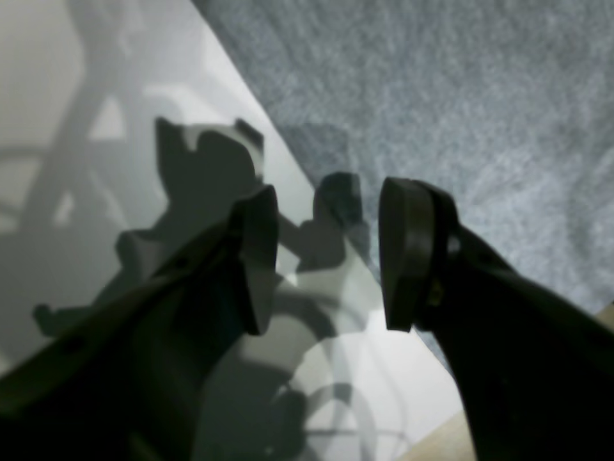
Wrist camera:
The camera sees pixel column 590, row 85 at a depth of 159 mm.
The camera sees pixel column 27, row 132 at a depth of 138 mm.
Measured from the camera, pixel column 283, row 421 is 202 mm away.
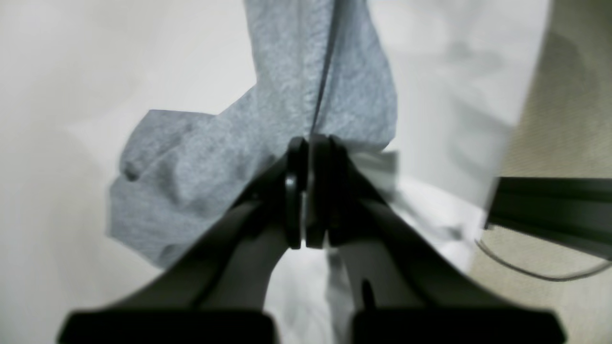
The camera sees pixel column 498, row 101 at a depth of 241 mm.
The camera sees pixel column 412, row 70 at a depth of 246 mm.
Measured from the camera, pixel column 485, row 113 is 242 mm away.
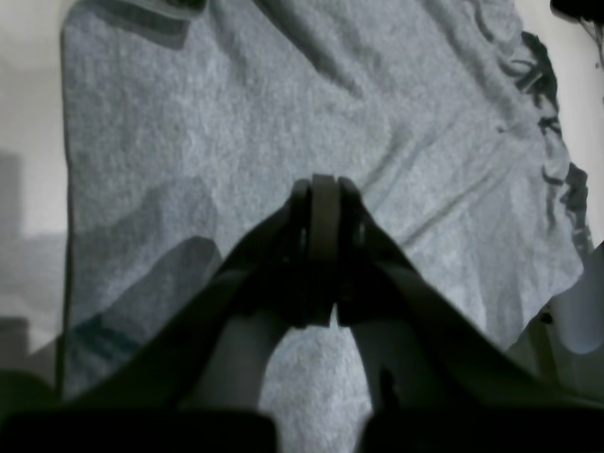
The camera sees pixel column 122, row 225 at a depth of 155 mm.
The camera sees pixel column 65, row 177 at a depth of 149 mm.
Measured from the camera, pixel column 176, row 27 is 170 mm away.
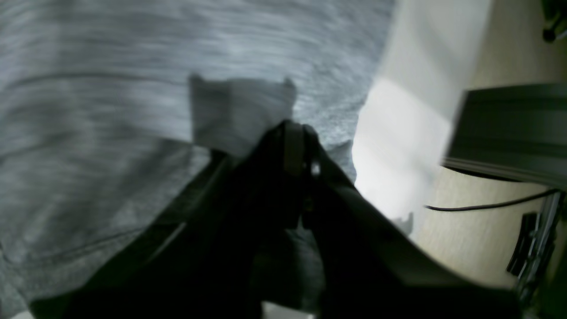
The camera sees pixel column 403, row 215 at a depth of 158 mm.
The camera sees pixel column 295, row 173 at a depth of 97 mm.
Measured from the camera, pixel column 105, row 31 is 90 mm away.
